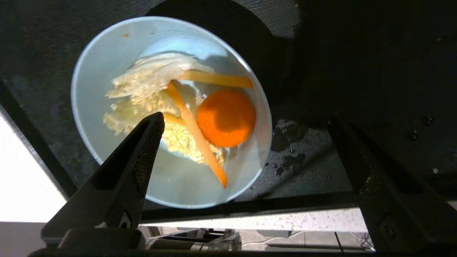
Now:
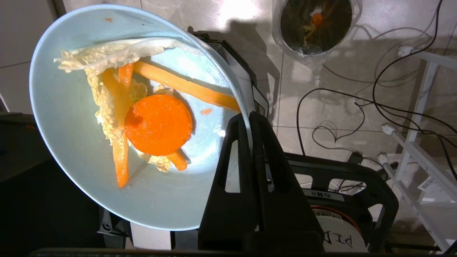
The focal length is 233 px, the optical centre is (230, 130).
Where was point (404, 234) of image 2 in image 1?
out of view
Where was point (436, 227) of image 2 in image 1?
out of view
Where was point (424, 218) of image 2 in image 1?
out of view
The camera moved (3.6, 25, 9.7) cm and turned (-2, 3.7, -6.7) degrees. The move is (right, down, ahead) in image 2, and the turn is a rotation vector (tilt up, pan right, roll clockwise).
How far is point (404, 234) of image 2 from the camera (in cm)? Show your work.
In image 1: out of view, so can't triangulate
Estimated depth ≈ 138.8 cm
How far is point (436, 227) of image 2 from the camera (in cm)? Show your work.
In image 1: out of view, so can't triangulate
Estimated depth ≈ 79.5 cm
